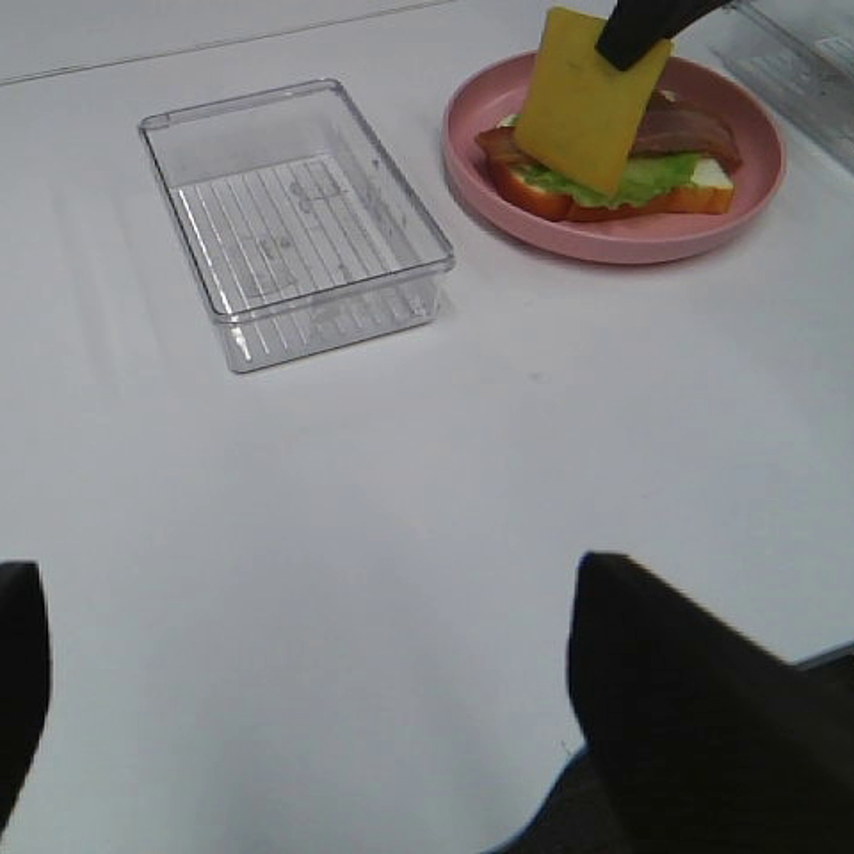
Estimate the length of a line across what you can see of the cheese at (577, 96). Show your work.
Physical size: about 6.8 cm
Edges: (531, 82), (639, 117)
Size in pixels = sqrt((639 - 531)^2 + (117 - 82)^2) = 114 px
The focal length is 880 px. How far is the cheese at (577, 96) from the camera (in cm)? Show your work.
Distance = focal length * physical size / size in pixels = 880 * 6.8 / 114 = 52.5 cm
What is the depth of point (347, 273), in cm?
52.3
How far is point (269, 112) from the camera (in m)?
0.57
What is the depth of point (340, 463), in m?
0.43
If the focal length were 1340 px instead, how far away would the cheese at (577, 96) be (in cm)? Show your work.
Distance = focal length * physical size / size in pixels = 1340 * 6.8 / 114 = 79.9 cm
